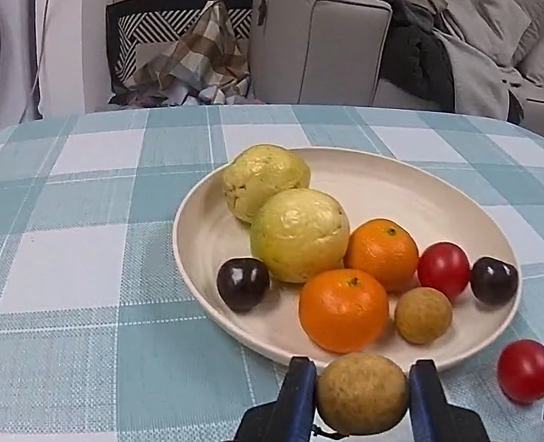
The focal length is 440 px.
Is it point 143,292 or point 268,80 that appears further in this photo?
point 268,80

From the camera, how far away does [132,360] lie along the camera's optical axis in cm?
19.1

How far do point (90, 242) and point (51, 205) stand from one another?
6.1 centimetres

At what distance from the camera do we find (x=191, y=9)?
1410 millimetres

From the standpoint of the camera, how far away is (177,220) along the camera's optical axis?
0.232 meters

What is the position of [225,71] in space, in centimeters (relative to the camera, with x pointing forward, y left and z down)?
(147.4, 17.9, -52.5)

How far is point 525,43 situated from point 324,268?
1385 mm

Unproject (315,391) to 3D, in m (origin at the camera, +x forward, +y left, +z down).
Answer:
(0.115, -0.011, 0.048)

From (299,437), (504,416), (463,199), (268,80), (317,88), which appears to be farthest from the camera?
(268,80)

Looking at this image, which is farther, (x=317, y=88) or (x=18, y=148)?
(x=317, y=88)

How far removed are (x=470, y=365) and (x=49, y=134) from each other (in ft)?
1.325

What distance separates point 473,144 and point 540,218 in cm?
13.8

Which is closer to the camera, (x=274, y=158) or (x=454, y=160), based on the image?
(x=274, y=158)

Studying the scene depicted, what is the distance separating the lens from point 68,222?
0.275m

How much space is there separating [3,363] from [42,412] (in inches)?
1.53

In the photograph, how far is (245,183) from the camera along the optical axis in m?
0.248

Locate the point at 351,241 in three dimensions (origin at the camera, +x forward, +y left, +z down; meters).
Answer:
(0.223, -0.041, 0.010)

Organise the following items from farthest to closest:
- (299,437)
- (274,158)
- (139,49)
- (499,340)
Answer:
(139,49) → (274,158) → (499,340) → (299,437)

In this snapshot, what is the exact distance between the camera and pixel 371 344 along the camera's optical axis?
20.1 cm

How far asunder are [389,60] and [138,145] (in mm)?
746

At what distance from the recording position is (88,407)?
16.8cm

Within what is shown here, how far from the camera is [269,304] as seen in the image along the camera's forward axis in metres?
0.221

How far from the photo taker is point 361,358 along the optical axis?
113mm
